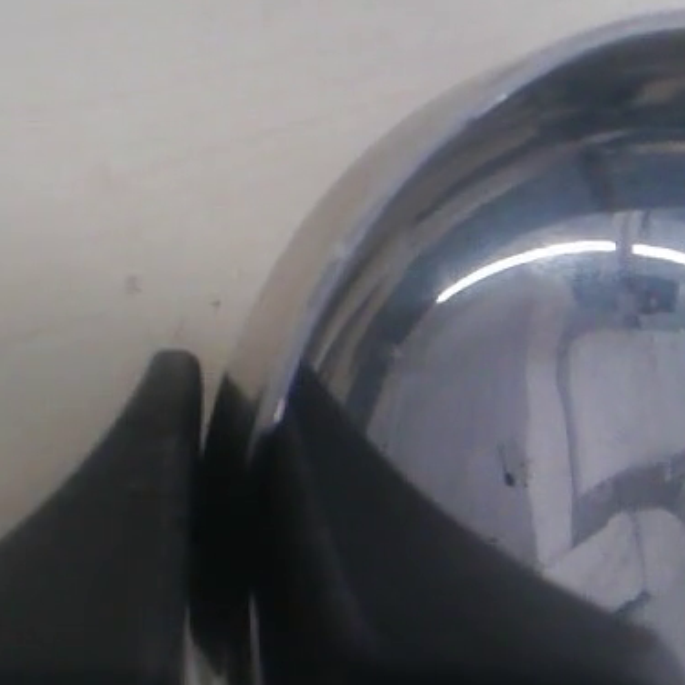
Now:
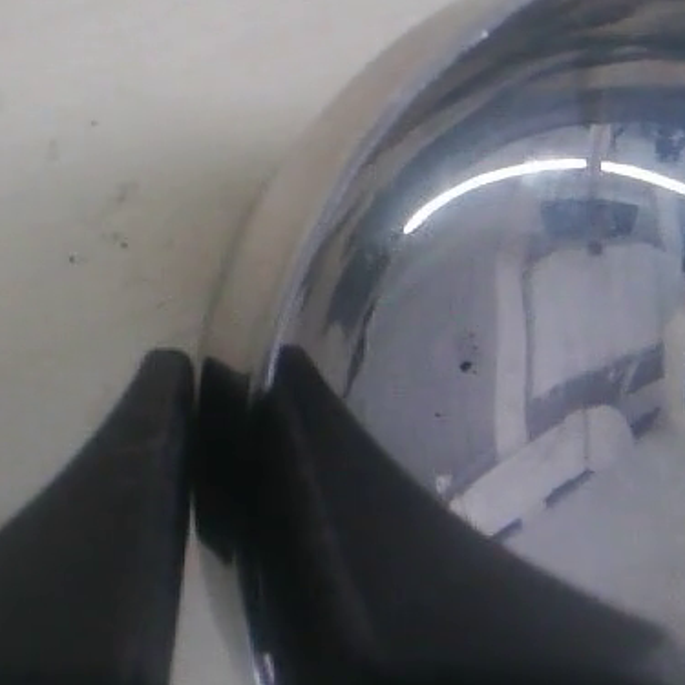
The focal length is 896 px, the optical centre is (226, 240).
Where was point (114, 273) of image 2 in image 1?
hidden
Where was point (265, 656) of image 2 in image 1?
on the gripper
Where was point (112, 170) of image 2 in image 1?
[232, 346]
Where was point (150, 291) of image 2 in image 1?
hidden
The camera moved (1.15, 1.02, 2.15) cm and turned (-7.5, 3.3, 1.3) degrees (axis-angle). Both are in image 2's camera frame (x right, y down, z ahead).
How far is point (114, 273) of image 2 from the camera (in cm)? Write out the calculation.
Match in image 1: hidden, so can't triangulate
Depth ≈ 16.4 cm
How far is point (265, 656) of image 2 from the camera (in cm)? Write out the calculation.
Match in image 1: it moves with the camera, so can't triangulate
Depth ≈ 9.7 cm
